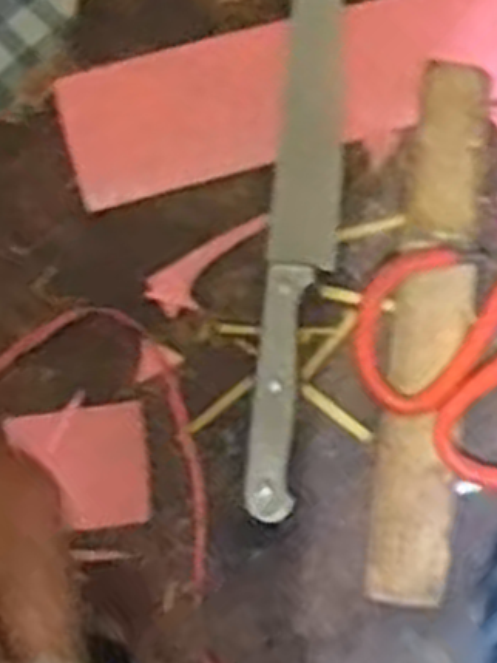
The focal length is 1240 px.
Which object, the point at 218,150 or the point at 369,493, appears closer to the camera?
the point at 369,493

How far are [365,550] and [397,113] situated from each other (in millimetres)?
205

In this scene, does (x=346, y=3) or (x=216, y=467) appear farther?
(x=346, y=3)

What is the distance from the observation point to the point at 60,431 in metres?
0.540

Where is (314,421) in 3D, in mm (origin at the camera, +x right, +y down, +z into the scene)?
(28, 38, 533)

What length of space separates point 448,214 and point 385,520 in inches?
5.69

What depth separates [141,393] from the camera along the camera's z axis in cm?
54.5

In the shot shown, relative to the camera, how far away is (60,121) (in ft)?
1.910

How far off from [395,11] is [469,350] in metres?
0.182

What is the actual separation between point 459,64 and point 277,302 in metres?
0.149

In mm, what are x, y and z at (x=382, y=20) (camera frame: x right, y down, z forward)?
(65, -153, 598)

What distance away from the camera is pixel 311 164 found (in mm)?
572

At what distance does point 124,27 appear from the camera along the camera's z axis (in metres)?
0.606

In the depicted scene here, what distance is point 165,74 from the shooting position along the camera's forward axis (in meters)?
0.597

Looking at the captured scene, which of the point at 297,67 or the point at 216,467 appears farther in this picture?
the point at 297,67

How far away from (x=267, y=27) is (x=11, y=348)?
7.83 inches

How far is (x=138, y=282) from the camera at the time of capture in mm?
565

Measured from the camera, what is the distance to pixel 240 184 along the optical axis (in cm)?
57.4

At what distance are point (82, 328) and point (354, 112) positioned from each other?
16.1cm

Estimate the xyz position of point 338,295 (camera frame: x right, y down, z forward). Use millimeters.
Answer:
(40, -16, 551)

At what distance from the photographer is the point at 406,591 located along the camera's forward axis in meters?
0.499
